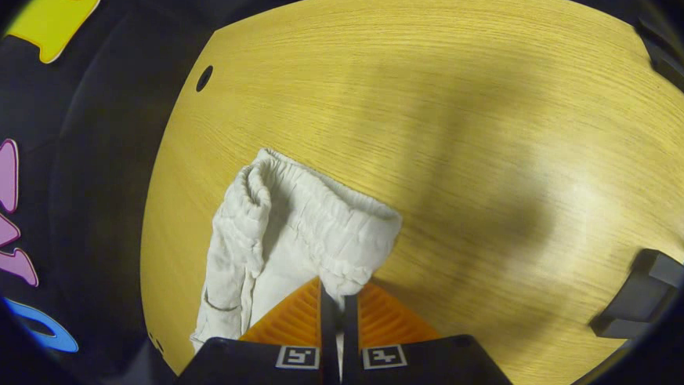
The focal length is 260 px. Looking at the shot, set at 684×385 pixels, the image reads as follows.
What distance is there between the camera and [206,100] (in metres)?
0.318

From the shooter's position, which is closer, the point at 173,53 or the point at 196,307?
the point at 196,307

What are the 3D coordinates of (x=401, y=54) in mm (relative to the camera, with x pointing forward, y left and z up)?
(140, -40, 102)

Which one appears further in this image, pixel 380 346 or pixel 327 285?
pixel 327 285

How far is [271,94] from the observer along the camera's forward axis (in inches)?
8.51

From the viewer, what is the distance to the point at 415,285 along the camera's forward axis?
118 mm

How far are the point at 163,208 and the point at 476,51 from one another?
0.481 m

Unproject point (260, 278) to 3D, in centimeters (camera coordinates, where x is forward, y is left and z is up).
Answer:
(17.4, 6.1, -7.5)

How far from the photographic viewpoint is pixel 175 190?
1.074ft

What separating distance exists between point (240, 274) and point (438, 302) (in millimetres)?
146

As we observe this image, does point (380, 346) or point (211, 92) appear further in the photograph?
point (211, 92)

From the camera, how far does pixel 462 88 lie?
116 mm

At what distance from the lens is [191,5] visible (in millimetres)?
335

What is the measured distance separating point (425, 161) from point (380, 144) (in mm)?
30

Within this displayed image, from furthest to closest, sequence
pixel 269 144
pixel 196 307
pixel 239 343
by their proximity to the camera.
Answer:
1. pixel 196 307
2. pixel 269 144
3. pixel 239 343

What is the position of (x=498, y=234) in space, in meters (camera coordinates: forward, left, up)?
(0.099, -0.072, -0.024)

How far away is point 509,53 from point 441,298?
6.09 inches

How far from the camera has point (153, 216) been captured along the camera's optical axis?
40.1 cm

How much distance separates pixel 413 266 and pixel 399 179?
0.173ft

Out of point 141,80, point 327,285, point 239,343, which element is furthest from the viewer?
point 141,80

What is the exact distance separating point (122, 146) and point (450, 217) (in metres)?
0.586

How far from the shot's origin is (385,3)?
0.500ft

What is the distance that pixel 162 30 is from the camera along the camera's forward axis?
0.319m
